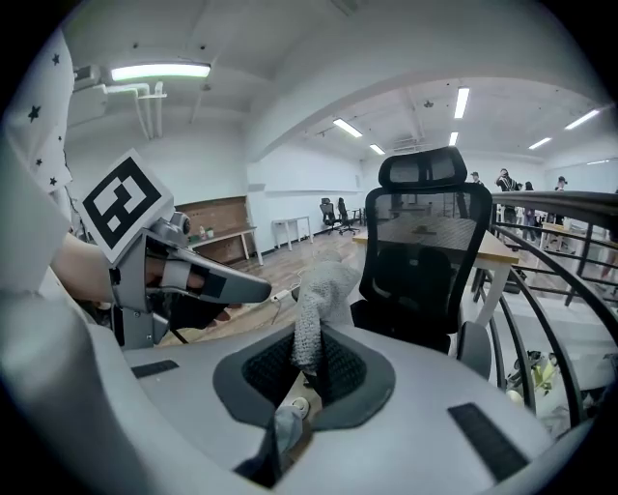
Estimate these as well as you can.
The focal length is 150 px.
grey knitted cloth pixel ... (317, 299)
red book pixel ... Not visible
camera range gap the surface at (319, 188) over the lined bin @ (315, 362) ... Not in frame
